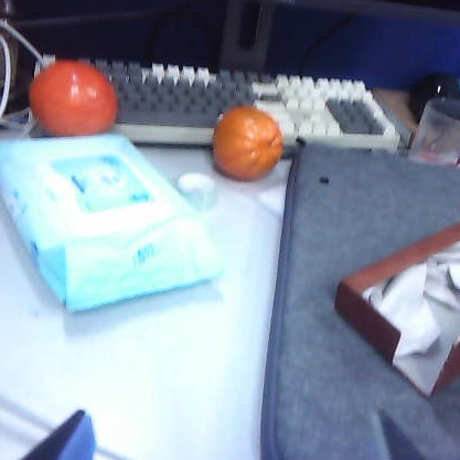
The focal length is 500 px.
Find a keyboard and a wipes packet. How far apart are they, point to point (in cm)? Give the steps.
Keyboard: pixel (201, 99), depth ≈ 60.0 cm
Wipes packet: pixel (98, 217), depth ≈ 37.7 cm
Offset in the image plane ≈ 14.8 cm
Depth offset = 60.0 - 37.7 = 22.3 cm
Total distance = √(offset in the image plane² + depth offset²) = √(14.8² + 22.3²) = 26.8 cm
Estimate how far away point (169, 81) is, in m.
0.612
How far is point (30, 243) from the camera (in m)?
0.362
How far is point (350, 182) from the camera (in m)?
0.523
